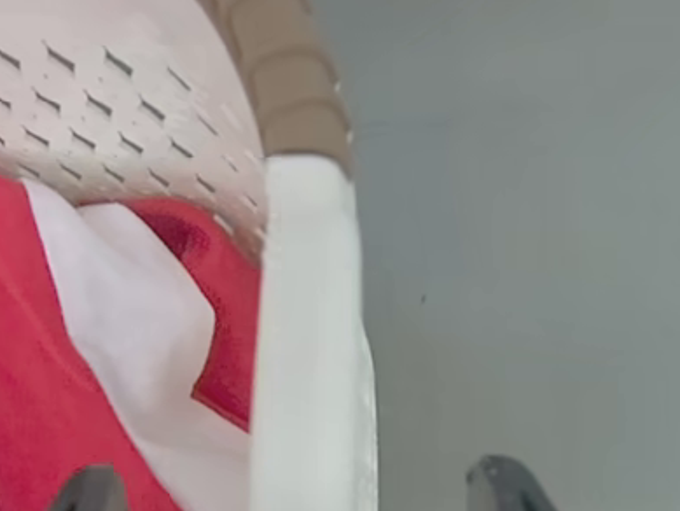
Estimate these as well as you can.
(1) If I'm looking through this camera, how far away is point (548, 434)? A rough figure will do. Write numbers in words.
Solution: nine inches
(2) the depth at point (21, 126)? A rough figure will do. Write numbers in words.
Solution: eight inches
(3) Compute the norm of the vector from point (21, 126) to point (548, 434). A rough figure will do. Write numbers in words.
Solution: six inches
